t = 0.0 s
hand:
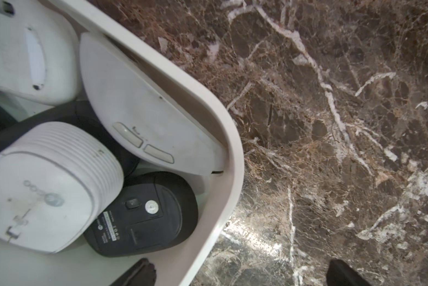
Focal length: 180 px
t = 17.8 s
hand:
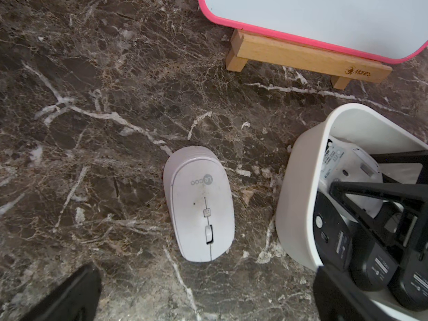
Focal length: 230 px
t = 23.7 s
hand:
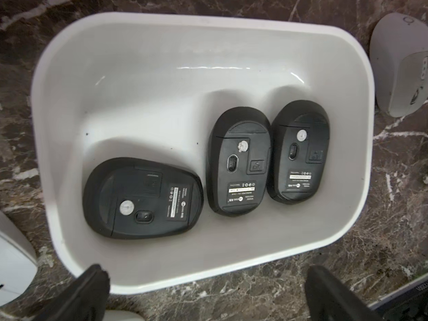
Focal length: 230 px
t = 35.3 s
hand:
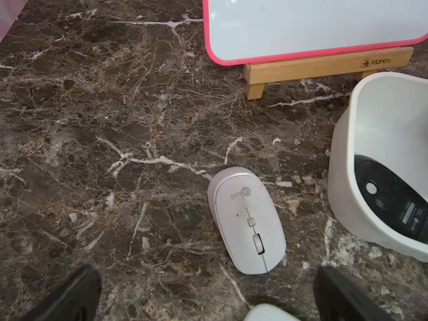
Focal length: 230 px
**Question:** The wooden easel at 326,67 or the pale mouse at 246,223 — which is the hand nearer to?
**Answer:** The pale mouse.

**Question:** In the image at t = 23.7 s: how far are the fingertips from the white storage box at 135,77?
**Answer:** 155 mm.

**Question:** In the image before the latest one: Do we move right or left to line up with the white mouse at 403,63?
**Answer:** Right.

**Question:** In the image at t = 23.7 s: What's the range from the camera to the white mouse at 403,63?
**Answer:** 235 mm.

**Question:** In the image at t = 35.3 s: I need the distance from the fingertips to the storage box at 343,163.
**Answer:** 166 mm.

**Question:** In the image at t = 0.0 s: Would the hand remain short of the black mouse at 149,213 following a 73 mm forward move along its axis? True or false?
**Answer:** False.

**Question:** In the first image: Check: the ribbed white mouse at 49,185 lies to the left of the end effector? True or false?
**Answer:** True.

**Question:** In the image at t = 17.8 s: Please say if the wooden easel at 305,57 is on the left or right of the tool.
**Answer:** Right.

